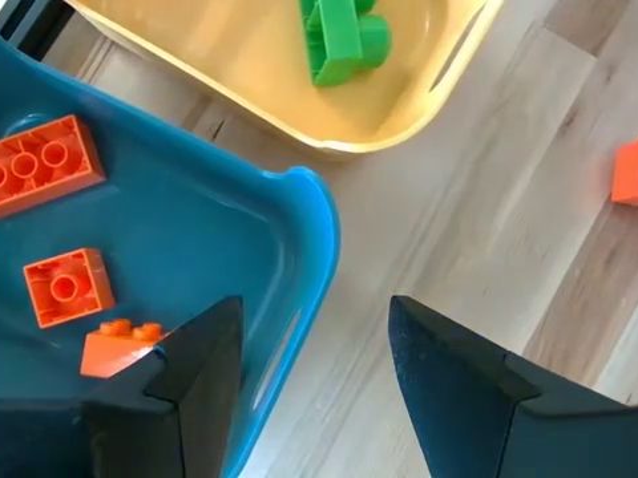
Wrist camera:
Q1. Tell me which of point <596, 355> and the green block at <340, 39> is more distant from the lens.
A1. point <596, 355>

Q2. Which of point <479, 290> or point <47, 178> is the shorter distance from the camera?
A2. point <47, 178>

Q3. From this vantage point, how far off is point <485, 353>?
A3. approximately 0.077 m

